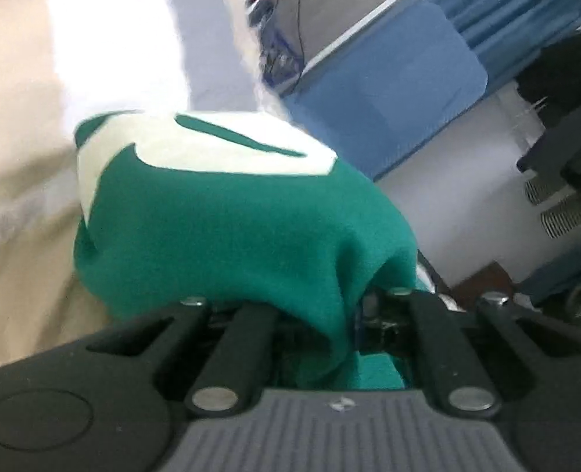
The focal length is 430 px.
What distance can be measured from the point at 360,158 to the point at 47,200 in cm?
118.0

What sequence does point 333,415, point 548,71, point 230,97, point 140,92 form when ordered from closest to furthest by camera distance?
1. point 333,415
2. point 140,92
3. point 230,97
4. point 548,71

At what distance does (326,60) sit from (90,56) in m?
1.076

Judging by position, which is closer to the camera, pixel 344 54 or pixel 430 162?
pixel 344 54

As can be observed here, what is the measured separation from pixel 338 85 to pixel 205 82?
919 millimetres

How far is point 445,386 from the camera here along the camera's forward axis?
6.3 centimetres

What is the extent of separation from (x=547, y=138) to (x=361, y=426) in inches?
59.06

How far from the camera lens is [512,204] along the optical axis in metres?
2.241

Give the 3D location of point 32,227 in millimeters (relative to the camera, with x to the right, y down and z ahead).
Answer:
(-207, 2, 303)

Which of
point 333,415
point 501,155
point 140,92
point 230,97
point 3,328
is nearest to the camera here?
point 333,415

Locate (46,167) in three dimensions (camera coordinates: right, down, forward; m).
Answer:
(-0.205, -0.048, 0.317)

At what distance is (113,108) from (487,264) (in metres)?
2.525

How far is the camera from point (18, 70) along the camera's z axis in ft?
0.930

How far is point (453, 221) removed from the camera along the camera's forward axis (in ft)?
7.911

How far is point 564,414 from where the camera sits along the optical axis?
0.051 meters

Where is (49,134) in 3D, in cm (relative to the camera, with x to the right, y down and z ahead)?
(-20.5, -7.5, 31.7)

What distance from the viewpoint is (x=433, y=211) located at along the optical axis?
242.4 centimetres

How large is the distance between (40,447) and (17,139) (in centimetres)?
32.0

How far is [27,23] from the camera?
27.9cm

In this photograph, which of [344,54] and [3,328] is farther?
[344,54]

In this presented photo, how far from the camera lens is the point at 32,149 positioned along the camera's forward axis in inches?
11.99

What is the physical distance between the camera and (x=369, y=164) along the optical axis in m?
1.394

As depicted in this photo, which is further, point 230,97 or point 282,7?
point 282,7
